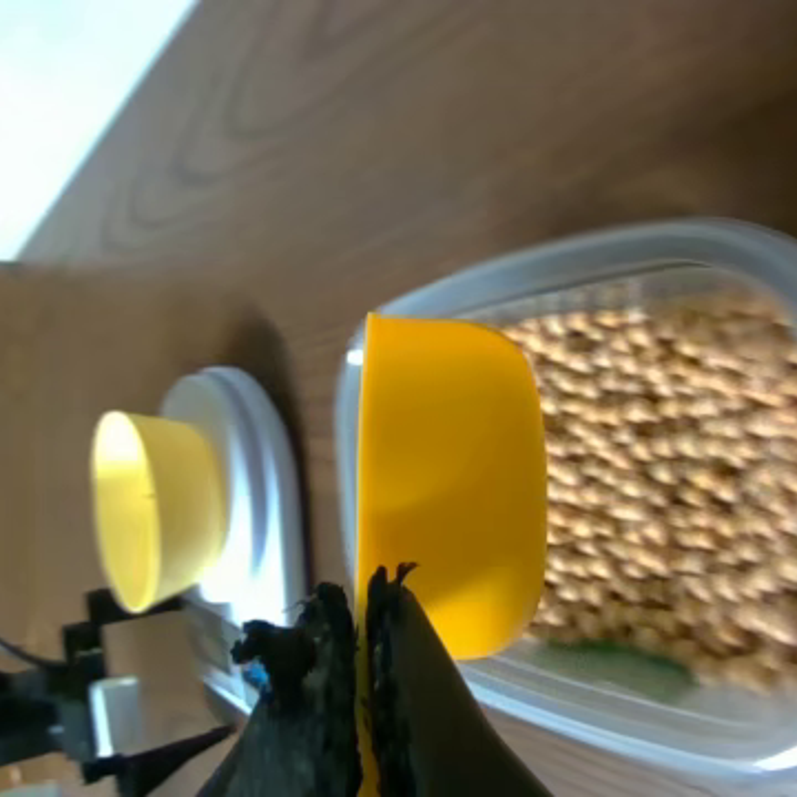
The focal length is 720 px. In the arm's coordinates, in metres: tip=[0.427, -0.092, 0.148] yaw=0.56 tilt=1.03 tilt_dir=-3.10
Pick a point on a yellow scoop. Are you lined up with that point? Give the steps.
Yellow scoop: at (450, 512)
Going straight down, the gripper lands at: (483, 623)
Gap right in the picture ~ -0.005 m
Gap up in the picture ~ 0.017 m
Picture right, in the arm's axes = (cos(yaw), sin(yaw)) = (cos(0.56), sin(0.56)) = (0.847, 0.531)
Picture up, in the arm's axes = (-sin(yaw), cos(yaw)) = (-0.531, 0.847)
Move = gap right * picture right + gap up * picture up = -0.005 * (0.847, 0.531) + 0.017 * (-0.531, 0.847) = (-0.013, 0.012) m
New position = tip + move = (0.427, -0.092) + (-0.013, 0.012) = (0.414, -0.080) m
Distance to move = sqrt((-0.013)**2 + 0.012**2) = 0.018 m
Lined up (within 0.02 m)? 0.018 < 0.02, so yes
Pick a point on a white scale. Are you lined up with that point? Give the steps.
White scale: at (253, 583)
Going straight down, the gripper lands at: (483, 623)
Gap right in the picture ~ -0.298 m
Gap up in the picture ~ -0.072 m (measured parallel to the ground, though from here the point appears above the landing spot)
Picture right, in the arm's axes = (cos(yaw), sin(yaw)) = (cos(0.56), sin(0.56)) = (0.847, 0.531)
Picture up, in the arm's axes = (-sin(yaw), cos(yaw)) = (-0.531, 0.847)
Move = gap right * picture right + gap up * picture up = -0.298 * (0.847, 0.531) + (-0.072) * (-0.531, 0.847) = (-0.214, -0.219) m
New position = tip + move = (0.427, -0.092) + (-0.214, -0.219) = (0.213, -0.311) m
Distance to move = sqrt((-0.214)**2 + (-0.219)**2) = 0.306 m
Lined up (within 0.02 m)? 0.306 >= 0.02, so no
